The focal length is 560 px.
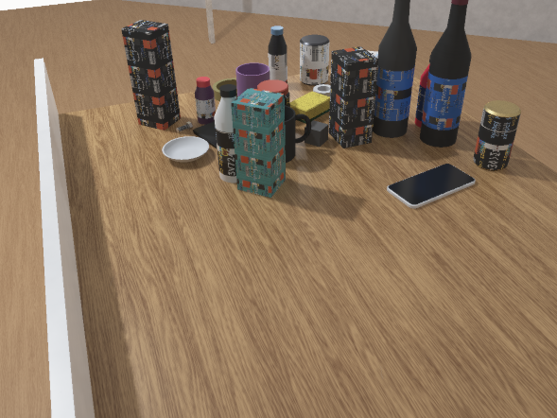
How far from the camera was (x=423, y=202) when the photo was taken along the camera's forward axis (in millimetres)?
996

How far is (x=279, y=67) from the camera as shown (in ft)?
4.546

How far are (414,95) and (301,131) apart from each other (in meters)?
0.333

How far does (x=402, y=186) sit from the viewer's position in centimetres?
103.7

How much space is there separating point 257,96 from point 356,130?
0.277 meters

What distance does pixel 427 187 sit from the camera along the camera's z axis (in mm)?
1033

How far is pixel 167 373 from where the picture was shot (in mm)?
720

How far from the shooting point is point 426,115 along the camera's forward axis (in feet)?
3.781

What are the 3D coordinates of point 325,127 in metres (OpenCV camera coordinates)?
(0.099, -0.171, 1.175)

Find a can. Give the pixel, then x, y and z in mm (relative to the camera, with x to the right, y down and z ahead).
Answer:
(496, 135), at (405, -136, 1042)

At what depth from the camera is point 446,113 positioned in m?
1.121

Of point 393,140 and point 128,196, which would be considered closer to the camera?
point 128,196

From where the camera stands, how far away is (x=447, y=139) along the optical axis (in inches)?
45.60

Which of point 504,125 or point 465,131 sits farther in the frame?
point 465,131

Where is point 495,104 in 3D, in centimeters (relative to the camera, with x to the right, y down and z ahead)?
(40.6, -19.6, 105.0)

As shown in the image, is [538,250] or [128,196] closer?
[538,250]

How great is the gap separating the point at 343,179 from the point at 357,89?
0.598 ft

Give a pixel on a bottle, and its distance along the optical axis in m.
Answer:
(447, 78), 1.081 m

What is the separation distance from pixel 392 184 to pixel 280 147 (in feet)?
0.725
